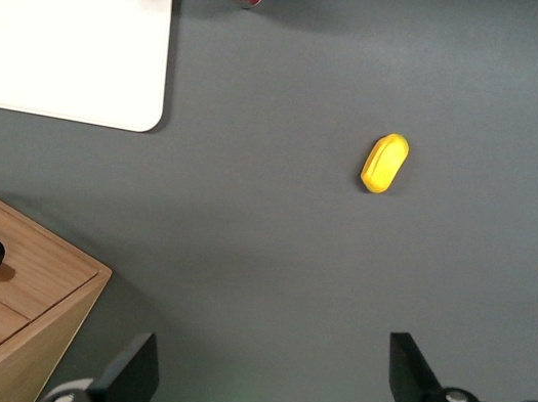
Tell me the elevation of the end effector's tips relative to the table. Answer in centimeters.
Approximately 41.3cm
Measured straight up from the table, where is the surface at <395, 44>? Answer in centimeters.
Approximately 0.0cm
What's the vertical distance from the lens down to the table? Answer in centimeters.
Approximately 55.1cm
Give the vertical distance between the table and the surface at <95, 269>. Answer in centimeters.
Approximately 2.1cm
